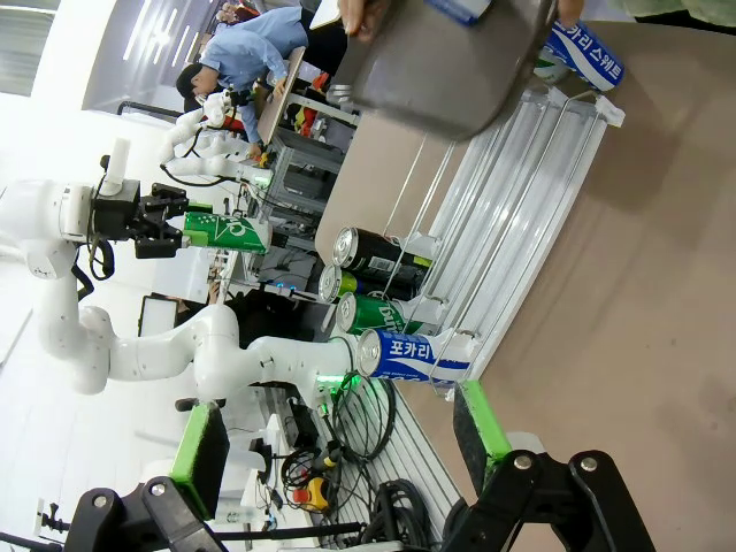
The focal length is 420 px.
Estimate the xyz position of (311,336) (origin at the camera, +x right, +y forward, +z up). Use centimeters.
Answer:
(-46.2, 331.2, -41.8)

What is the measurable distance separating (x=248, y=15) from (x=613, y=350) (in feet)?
18.839

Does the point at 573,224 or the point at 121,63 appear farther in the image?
the point at 121,63

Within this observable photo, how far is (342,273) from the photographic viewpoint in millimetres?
552

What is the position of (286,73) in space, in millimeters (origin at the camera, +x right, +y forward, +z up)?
(-456, 2099, 1176)

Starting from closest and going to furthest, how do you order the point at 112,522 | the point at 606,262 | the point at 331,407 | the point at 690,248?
the point at 112,522 → the point at 690,248 → the point at 606,262 → the point at 331,407

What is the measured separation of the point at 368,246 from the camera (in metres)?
0.536

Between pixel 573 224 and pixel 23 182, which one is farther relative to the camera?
pixel 23 182

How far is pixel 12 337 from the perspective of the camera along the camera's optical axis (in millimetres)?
2557

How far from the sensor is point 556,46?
1.093 feet

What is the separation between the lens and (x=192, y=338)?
3.039 ft

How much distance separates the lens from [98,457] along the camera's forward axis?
234.8 cm

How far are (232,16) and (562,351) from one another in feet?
19.253

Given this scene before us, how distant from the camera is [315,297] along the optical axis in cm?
315.8

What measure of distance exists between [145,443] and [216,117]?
2373 millimetres

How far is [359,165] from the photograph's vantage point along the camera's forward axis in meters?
0.932

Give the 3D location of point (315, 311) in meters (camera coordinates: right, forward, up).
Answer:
(-0.429, 3.353, -0.217)

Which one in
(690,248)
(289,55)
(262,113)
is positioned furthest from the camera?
(262,113)

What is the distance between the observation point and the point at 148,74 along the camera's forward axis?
5091 mm

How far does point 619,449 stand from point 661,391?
0.066 meters

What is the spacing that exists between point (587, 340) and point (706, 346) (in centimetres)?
12.7

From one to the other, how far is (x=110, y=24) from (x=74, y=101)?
2.705ft
